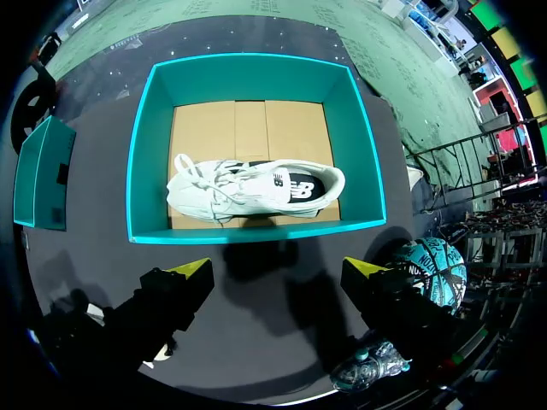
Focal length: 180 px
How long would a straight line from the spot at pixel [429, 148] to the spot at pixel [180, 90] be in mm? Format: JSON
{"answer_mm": 2387}

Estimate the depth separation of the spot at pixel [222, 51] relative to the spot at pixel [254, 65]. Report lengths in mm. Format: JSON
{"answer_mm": 861}

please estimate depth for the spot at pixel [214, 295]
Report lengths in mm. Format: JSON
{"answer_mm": 308}

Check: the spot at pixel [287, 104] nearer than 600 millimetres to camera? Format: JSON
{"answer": true}

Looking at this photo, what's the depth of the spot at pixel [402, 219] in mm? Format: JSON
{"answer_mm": 417}

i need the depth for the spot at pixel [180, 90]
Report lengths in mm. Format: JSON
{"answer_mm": 287}

